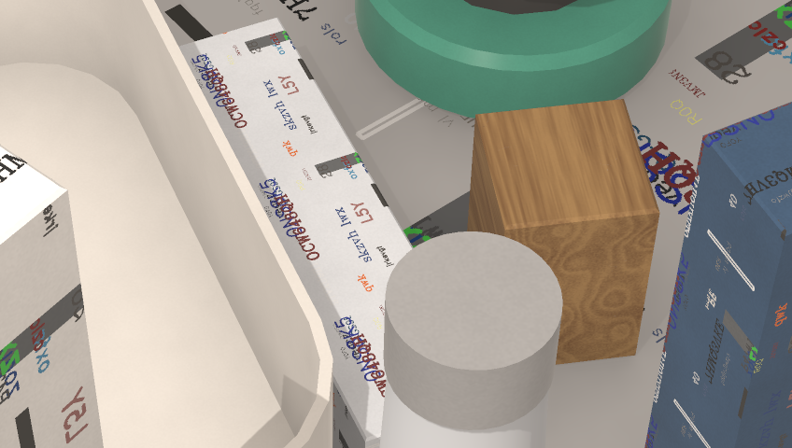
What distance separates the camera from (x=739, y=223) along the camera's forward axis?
0.56m

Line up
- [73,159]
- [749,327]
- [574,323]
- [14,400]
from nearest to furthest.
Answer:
1. [14,400]
2. [749,327]
3. [574,323]
4. [73,159]

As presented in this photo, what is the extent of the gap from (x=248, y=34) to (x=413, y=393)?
1.393ft

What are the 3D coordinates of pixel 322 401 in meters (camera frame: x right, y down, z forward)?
(-0.021, 0.051, 0.629)

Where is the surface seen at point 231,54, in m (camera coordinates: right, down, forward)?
(-0.058, -0.060, 0.776)

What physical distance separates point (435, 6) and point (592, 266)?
5.69 inches

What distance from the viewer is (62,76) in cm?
81.8

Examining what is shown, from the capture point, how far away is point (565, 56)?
787 millimetres

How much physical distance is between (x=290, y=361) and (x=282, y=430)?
0.04 meters

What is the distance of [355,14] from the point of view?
84.7 centimetres

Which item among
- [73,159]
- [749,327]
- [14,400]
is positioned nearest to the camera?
[14,400]

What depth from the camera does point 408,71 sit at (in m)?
0.81

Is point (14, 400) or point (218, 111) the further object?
point (218, 111)

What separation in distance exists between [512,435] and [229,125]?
387mm

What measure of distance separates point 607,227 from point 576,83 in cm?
12.0

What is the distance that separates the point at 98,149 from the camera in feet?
2.61

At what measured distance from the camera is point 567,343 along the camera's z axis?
73.0cm

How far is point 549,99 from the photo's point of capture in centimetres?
79.8

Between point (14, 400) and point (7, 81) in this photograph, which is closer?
point (14, 400)

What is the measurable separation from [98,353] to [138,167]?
0.275 ft

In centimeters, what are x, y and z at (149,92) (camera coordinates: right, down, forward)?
(-8.6, -4.6, 77.0)

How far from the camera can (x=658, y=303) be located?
2.485ft

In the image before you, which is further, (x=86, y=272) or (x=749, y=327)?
(x=86, y=272)
